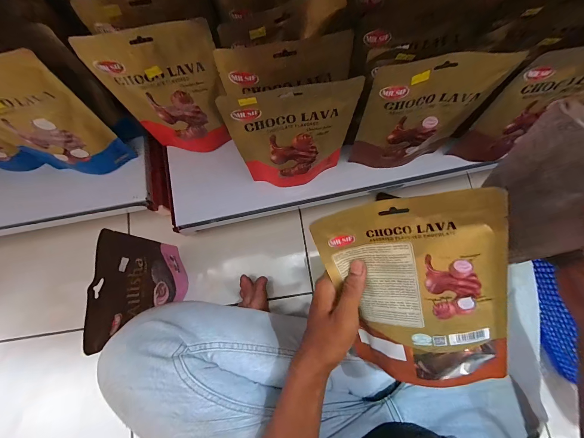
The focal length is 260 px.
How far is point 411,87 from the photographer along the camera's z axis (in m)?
0.33

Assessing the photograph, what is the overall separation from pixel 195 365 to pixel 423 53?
1.691 ft

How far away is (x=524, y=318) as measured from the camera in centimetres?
39.3

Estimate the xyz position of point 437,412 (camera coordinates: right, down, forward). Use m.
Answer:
(0.207, 0.276, 0.370)

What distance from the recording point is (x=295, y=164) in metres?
0.44

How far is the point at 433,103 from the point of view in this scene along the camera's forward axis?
1.176 feet

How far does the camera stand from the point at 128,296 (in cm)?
41.2

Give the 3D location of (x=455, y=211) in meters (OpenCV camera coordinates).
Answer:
(0.146, -0.007, 0.235)

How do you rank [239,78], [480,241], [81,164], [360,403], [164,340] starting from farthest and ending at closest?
[81,164] > [360,403] > [239,78] > [164,340] > [480,241]

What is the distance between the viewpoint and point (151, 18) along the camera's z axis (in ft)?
1.18

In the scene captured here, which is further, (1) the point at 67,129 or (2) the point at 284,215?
(2) the point at 284,215

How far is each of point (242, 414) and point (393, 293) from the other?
0.23 m

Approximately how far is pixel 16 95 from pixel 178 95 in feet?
0.70

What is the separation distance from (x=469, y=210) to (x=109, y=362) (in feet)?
1.35

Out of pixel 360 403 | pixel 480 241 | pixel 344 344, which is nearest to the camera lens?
pixel 480 241

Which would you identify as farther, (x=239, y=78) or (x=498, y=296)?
(x=239, y=78)

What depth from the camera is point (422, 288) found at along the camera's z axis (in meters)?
0.27

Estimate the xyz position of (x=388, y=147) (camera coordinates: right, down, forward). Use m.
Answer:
(0.162, -0.120, 0.441)

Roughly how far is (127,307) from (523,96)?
656mm

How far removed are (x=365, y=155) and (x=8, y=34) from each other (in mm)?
565

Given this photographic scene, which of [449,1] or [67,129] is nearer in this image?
[449,1]

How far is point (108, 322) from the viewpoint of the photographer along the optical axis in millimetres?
377

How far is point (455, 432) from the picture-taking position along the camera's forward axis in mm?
362
